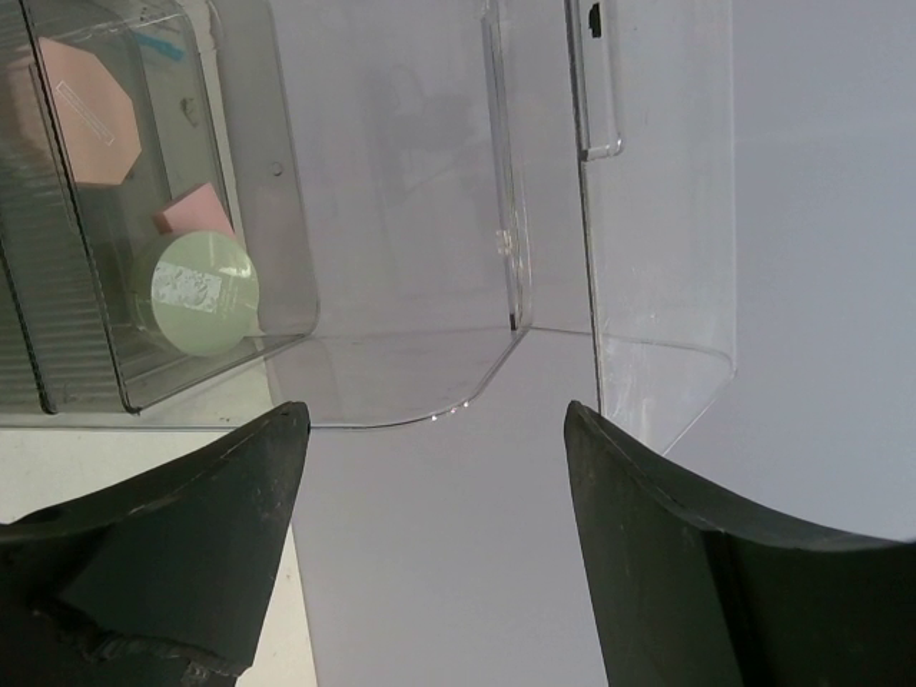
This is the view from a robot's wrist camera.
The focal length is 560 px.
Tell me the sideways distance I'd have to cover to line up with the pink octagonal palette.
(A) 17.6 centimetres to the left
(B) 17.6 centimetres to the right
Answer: A
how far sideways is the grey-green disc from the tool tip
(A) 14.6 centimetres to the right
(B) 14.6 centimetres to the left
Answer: B
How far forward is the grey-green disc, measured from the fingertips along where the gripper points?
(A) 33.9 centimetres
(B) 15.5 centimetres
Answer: B
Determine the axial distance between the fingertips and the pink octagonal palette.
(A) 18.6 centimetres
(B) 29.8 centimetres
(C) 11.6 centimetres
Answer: A
